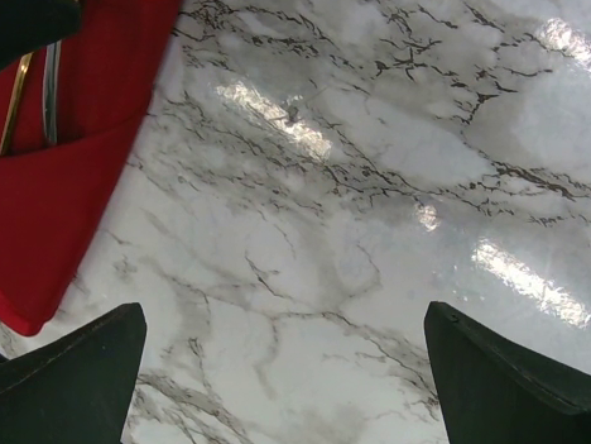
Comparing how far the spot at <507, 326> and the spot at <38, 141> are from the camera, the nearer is the spot at <507, 326>.
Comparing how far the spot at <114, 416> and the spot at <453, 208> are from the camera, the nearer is the spot at <114, 416>.
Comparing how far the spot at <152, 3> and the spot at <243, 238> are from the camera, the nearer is the spot at <152, 3>.
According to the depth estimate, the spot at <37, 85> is 24 centimetres from the camera.
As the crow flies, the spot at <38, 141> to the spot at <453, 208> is 21 centimetres.
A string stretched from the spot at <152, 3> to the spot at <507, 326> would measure 21 centimetres.
